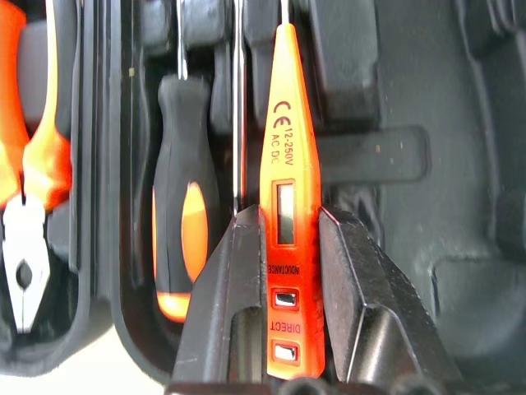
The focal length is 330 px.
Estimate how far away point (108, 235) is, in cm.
10.9
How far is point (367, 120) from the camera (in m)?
0.105
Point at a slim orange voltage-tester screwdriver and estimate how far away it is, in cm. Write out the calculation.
Pixel: (283, 164)
Edges: (259, 197), (320, 195)
Size in the image = sqrt((320 - 259)**2 + (197 - 195)**2) = 61 px
Actual size ~ 1.8 cm
Distance from the camera = focal length * actual size / size in the image = 330 * 1.8 / 61 = 9.7 cm
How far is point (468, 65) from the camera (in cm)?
10.5
